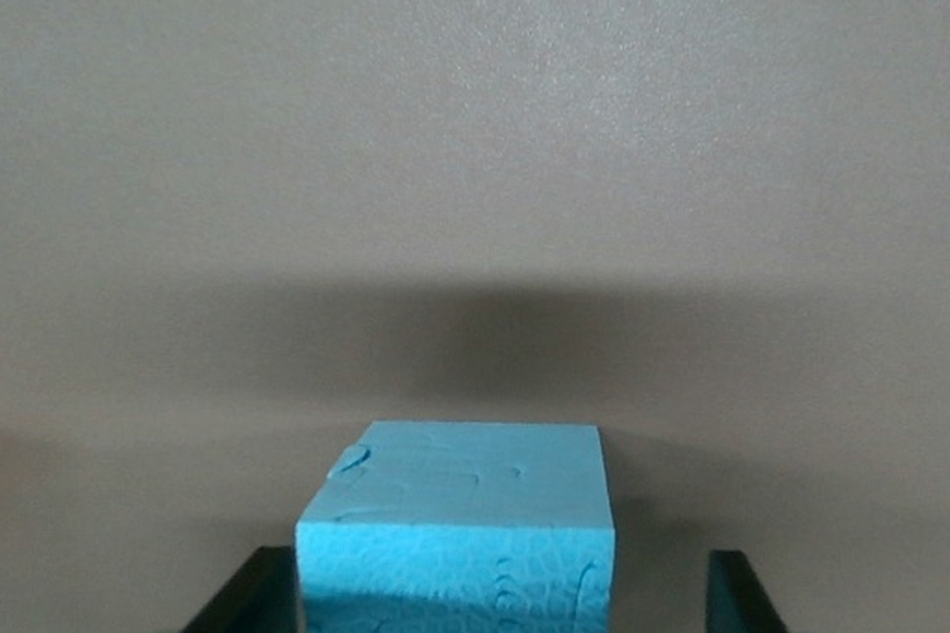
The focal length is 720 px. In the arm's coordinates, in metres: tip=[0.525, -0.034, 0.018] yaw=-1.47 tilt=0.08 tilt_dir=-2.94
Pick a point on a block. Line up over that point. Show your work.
Block: pixel (460, 567)
Going straight down, the gripper lands at: (503, 567)
Gap right in the picture ~ -0.005 m
Gap up in the picture ~ 0.017 m
Picture right, in the arm's axes = (cos(yaw), sin(yaw)) = (cos(-1.47), sin(-1.47)) = (0.101, -0.995)
Picture up, in the arm's axes = (-sin(yaw), cos(yaw)) = (0.995, 0.101)
Move = gap right * picture right + gap up * picture up = -0.005 * (0.101, -0.995) + 0.017 * (0.995, 0.101) = (0.016, 0.007) m
New position = tip + move = (0.525, -0.034) + (0.016, 0.007) = (0.541, -0.027) m
Length of the move = sqrt(0.016**2 + 0.007**2) = 0.017 m
Lined up to begin with (within 0.02 m)? 0.017 < 0.02, so yes
